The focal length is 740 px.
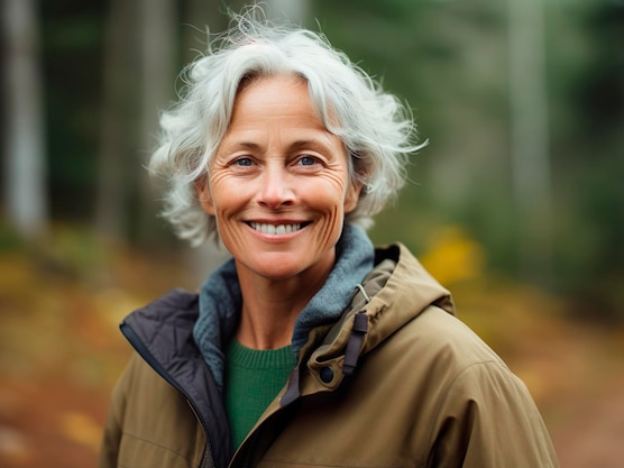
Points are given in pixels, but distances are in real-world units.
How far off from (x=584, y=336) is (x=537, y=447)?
27.6ft

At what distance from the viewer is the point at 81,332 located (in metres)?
6.31

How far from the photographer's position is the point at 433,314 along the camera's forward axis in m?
1.79

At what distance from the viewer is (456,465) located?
64.0 inches

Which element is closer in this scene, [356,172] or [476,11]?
[356,172]

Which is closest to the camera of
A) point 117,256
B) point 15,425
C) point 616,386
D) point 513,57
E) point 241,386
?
point 241,386

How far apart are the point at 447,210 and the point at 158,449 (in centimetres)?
798

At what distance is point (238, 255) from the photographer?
195cm

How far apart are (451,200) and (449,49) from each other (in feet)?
6.34

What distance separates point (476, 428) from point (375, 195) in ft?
2.66

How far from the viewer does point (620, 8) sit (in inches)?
378

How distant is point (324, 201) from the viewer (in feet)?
6.18

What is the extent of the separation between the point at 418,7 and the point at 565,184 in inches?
136

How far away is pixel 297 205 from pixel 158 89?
21.1 ft

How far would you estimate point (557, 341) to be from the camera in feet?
30.2

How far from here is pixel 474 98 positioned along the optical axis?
32.3 feet

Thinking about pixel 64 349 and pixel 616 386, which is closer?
pixel 64 349

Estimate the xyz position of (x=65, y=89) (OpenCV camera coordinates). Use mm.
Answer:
(-2449, -1439, 7325)

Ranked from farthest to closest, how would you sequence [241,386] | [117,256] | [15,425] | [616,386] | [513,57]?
[513,57] → [616,386] → [117,256] → [15,425] → [241,386]

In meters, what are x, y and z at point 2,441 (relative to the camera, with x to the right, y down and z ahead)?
(-2.12, 1.42, 5.04)

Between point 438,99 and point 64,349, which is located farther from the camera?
point 438,99

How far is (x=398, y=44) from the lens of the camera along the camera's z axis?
8.80 m

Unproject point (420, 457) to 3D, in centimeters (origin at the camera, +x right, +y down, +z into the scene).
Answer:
(24, 49, 163)
